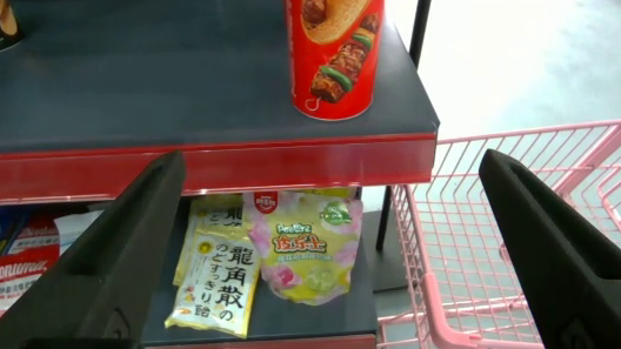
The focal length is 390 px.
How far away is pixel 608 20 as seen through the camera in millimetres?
2381

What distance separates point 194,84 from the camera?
335 mm

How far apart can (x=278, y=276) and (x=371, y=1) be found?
0.482 m

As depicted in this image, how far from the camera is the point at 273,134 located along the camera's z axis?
11.35 inches

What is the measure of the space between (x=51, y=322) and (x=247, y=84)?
290 mm

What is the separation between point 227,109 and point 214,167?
5.1 cm

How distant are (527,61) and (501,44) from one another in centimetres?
19.2

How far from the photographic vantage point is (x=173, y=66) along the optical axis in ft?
1.172

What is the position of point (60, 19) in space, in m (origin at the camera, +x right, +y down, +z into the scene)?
(-0.288, -0.179, 0.426)

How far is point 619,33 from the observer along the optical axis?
229.1cm

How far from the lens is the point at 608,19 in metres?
2.391

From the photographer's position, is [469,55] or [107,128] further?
[469,55]

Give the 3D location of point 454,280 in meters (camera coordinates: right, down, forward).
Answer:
(0.437, 0.324, 1.159)

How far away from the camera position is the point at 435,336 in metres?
0.406

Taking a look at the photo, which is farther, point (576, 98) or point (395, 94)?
point (576, 98)

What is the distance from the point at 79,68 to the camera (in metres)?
0.356

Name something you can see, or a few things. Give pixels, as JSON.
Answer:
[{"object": "cart", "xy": [451, 306]}]

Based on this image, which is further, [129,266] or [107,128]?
[107,128]
